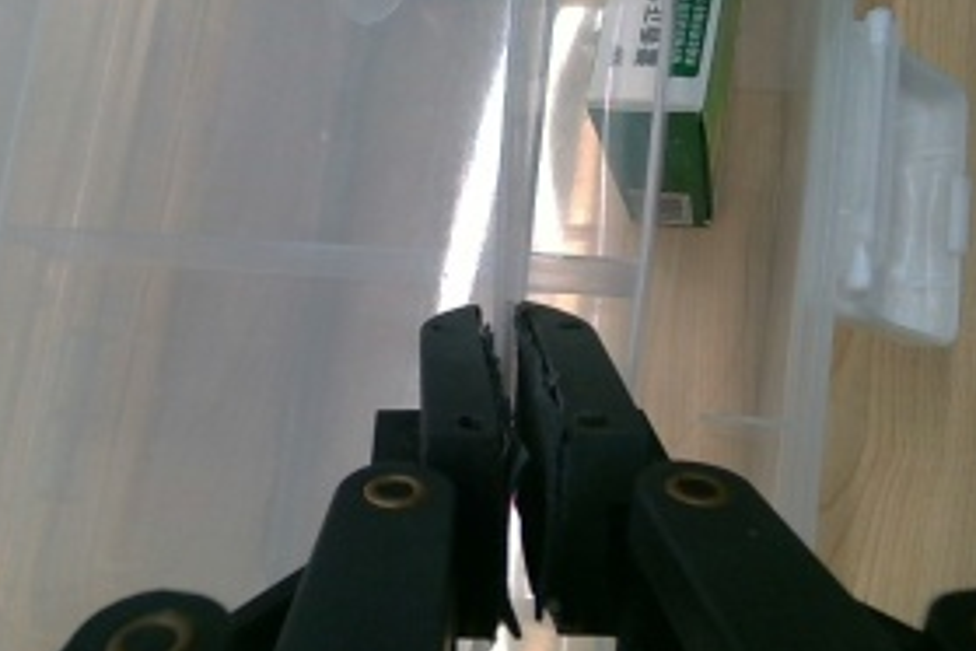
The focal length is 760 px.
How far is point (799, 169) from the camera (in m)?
0.26
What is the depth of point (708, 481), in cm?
7.2
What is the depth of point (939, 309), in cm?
18.6
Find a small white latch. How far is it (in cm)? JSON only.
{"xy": [879, 211], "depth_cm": 15.6}
